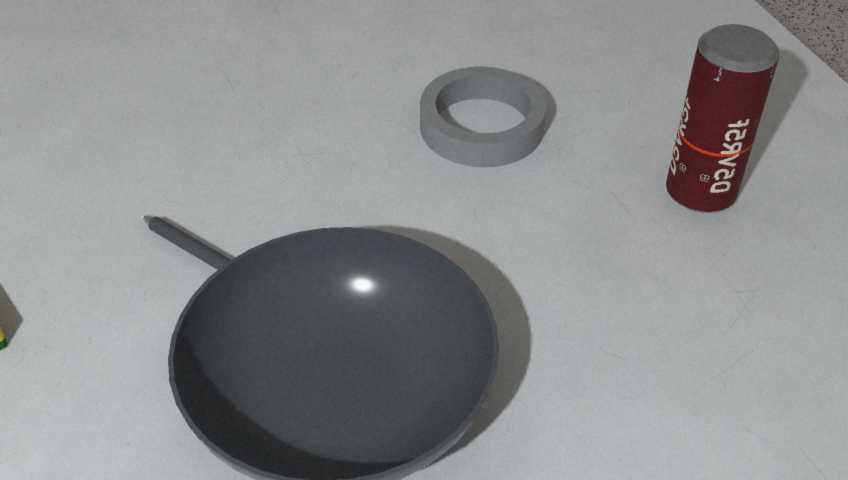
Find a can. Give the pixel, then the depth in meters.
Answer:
(721, 116), 0.677 meters

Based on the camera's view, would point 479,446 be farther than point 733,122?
No

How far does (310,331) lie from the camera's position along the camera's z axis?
65.5cm

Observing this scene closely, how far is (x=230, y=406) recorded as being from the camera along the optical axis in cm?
60.3

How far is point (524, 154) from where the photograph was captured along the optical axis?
2.578 ft

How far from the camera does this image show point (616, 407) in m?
0.620

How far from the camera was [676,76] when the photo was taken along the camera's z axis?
866 mm

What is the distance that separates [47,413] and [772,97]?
61.6 cm

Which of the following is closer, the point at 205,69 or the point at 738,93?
the point at 738,93

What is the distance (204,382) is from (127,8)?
0.479m

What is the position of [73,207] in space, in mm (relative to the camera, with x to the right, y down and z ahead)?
(-261, -24, 747)

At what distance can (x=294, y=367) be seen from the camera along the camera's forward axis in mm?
636

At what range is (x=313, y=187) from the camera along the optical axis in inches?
30.06

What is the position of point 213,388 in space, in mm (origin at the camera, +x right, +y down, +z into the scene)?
(-127, 89, 604)

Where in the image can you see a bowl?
(333, 357)

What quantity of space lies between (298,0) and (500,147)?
0.300 meters

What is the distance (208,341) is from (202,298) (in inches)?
1.06

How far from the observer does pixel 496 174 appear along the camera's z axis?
77.5cm

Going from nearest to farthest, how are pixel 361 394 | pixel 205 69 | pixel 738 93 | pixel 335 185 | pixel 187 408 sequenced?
pixel 187 408
pixel 361 394
pixel 738 93
pixel 335 185
pixel 205 69
